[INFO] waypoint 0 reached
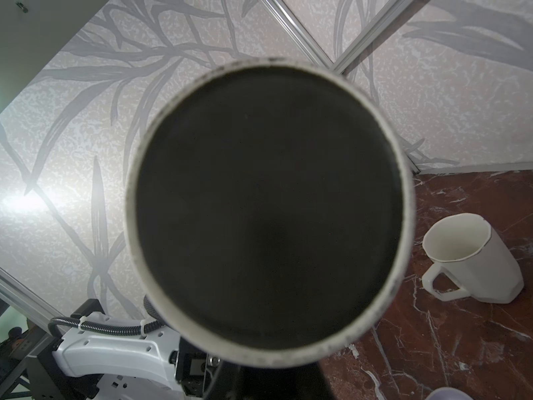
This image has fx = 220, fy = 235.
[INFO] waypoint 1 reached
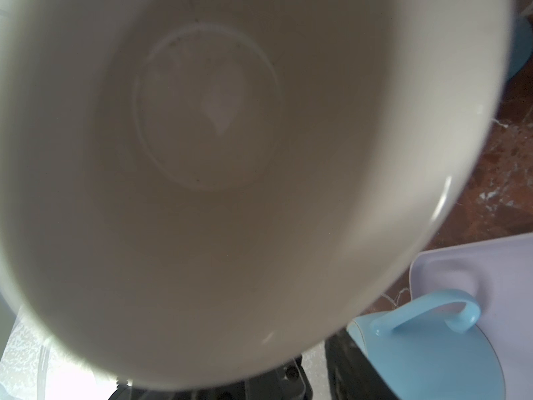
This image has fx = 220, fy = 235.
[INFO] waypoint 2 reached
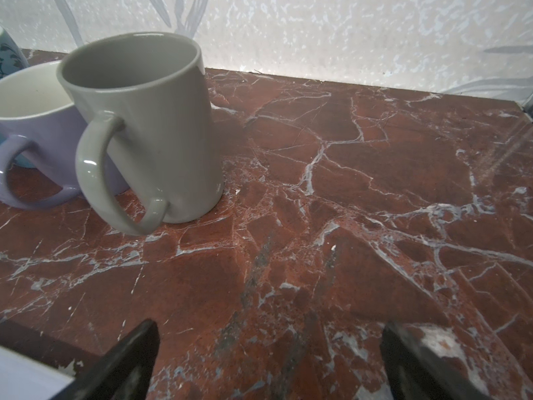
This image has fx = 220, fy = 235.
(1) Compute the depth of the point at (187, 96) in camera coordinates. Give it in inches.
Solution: 5.2 inches
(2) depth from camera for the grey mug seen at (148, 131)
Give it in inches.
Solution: 5.1 inches
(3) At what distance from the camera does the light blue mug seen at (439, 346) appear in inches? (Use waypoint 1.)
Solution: 7.6 inches
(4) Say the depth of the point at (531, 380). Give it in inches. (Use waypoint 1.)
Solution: 6.4 inches
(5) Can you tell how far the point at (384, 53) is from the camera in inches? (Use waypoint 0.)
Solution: 20.8 inches
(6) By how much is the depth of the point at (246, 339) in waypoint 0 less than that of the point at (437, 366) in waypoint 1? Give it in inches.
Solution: 4.8 inches
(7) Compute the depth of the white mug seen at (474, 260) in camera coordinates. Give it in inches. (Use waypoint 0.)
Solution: 11.4 inches
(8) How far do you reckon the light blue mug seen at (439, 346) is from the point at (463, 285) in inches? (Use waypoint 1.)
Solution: 2.7 inches
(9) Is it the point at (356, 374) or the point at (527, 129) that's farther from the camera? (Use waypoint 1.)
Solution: the point at (527, 129)
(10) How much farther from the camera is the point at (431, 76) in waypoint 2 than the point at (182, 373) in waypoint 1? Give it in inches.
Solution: 11.7 inches
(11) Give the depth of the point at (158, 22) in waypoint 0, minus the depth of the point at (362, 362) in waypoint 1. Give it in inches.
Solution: 21.7 inches
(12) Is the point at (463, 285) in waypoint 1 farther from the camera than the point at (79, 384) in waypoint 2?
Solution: yes
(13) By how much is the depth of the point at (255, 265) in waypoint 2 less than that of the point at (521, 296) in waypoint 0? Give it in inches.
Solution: 5.4 inches
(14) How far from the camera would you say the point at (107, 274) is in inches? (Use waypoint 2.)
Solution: 6.8 inches
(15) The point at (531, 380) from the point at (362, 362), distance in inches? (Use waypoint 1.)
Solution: 8.0 inches
